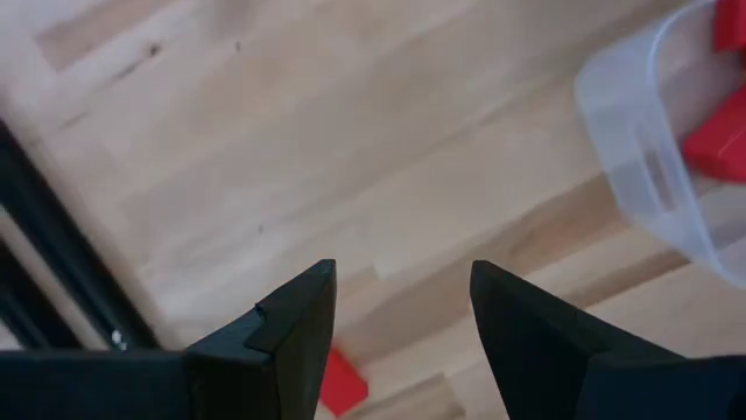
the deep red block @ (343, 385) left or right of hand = left
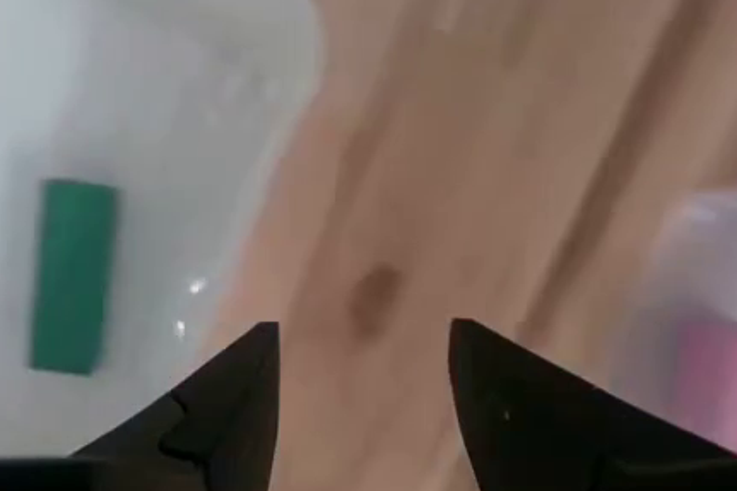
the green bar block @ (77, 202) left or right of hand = left
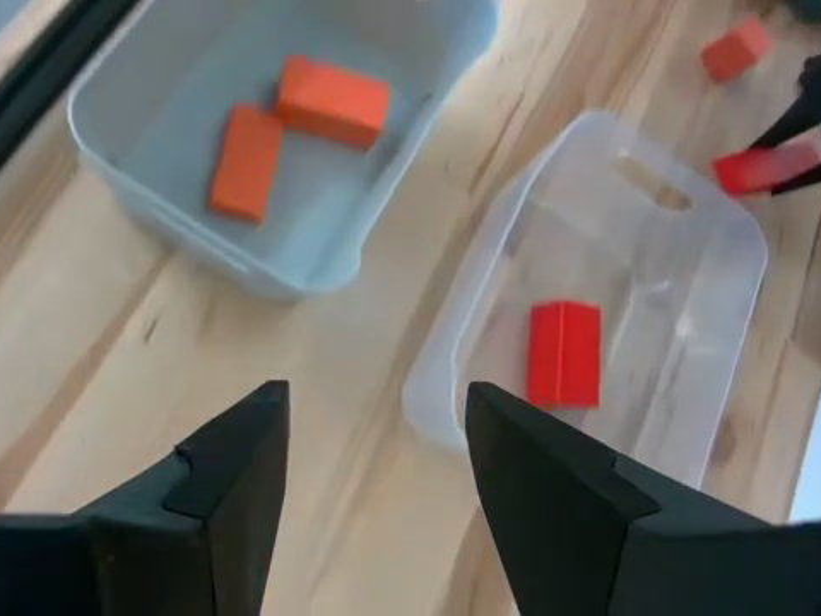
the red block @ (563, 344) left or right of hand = right
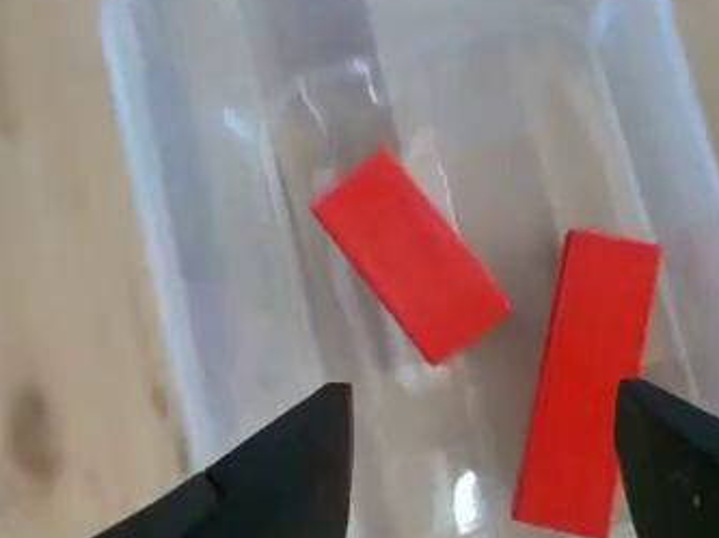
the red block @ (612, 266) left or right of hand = right
